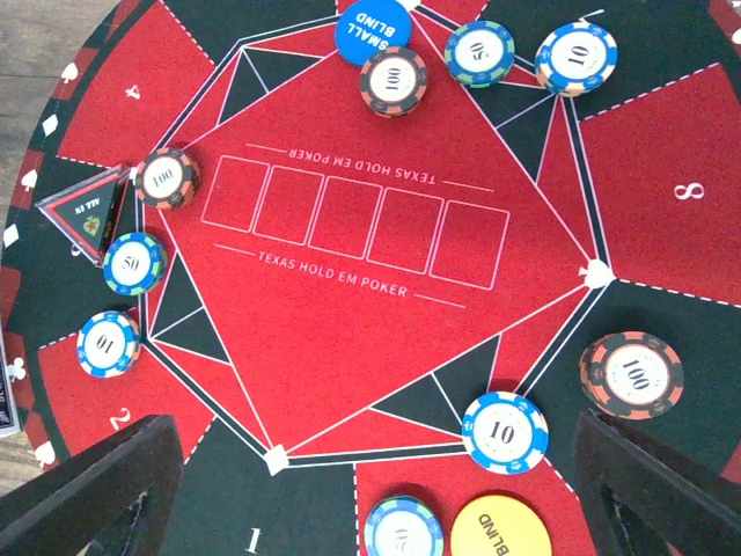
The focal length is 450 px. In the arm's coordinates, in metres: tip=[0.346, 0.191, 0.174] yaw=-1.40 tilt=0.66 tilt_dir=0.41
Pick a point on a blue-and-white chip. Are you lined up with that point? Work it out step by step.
Blue-and-white chip: at (505, 429)
Where the gripper would land if it went straight down: (426, 397)
Gap right in the picture ≈ 0.040 m
Gap up in the picture ≈ -0.014 m
Picture right, in the arm's axes = (cos(yaw), sin(yaw)) = (cos(-1.40), sin(-1.40)) = (0.170, -0.985)
Picture up, in the arm's axes = (-sin(yaw), cos(yaw)) = (0.985, 0.170)
Move = gap right × picture right + gap up × picture up = 0.040 × (0.170, -0.985) + (-0.014) × (0.985, 0.170) = (-0.007, -0.042) m
Goal = tip + move = (0.346, 0.191) + (-0.007, -0.042) = (0.339, 0.149) m
Length of the move = √((-0.007)² + (-0.042)²) = 0.043 m
Lined up (within 0.02 m)? 0.043 ≥ 0.02, so no
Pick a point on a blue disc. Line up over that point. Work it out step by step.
Blue disc: at (372, 26)
Where the gripper would land if it went straight down: (426, 397)
Gap right in the picture ≈ -0.029 m
Gap up in the picture ≈ 0.226 m
Picture right, in the arm's axes = (cos(yaw), sin(yaw)) = (cos(-1.40), sin(-1.40)) = (0.170, -0.985)
Picture up, in the arm's axes = (-sin(yaw), cos(yaw)) = (0.985, 0.170)
Move = gap right × picture right + gap up × picture up = -0.029 × (0.170, -0.985) + 0.226 × (0.985, 0.170) = (0.218, 0.067) m
Goal = tip + move = (0.346, 0.191) + (0.218, 0.067) = (0.564, 0.258) m
Length of the move = √(0.218² + 0.067²) = 0.228 m
Lined up already (within 0.02 m)? 0.228 ≥ 0.02, so no
